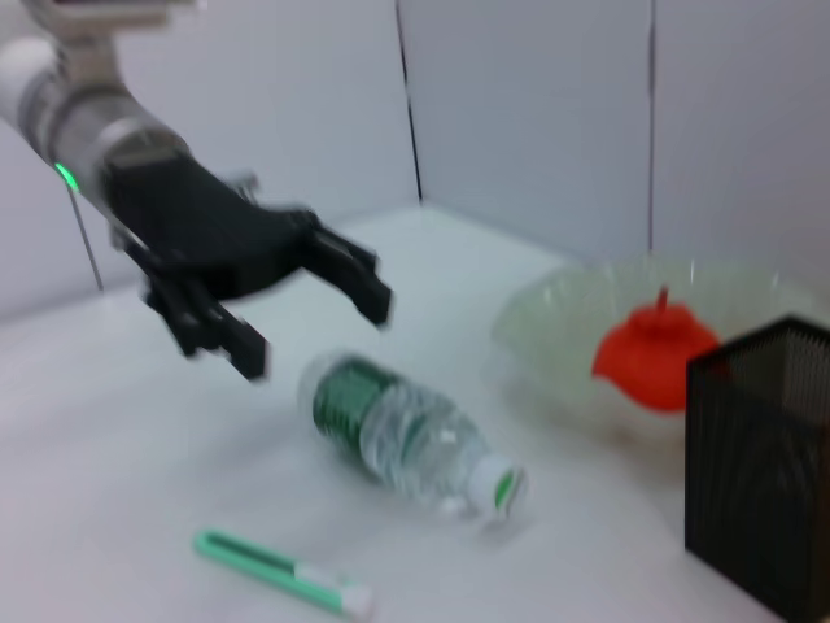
What's the distance from my viewpoint to the bottle? 18 inches.
Before I pick it up, is the bottle wider than 4.7 inches? No.
